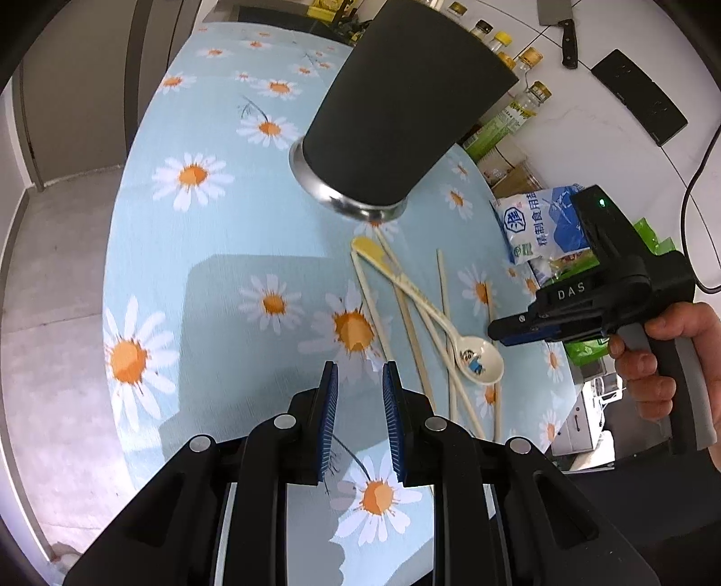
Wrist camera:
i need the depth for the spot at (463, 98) 12.7cm
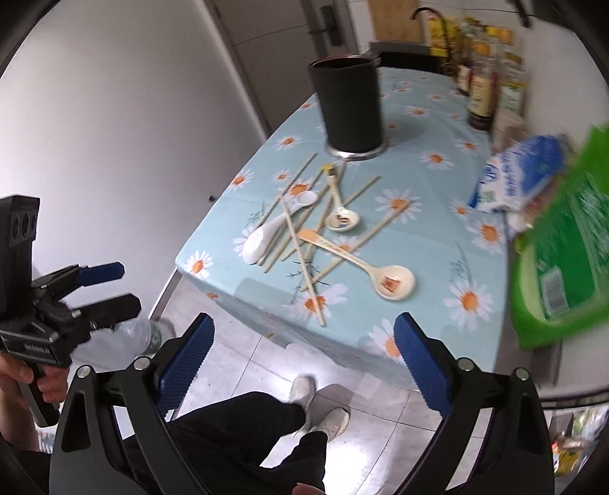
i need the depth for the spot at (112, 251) 104.3cm
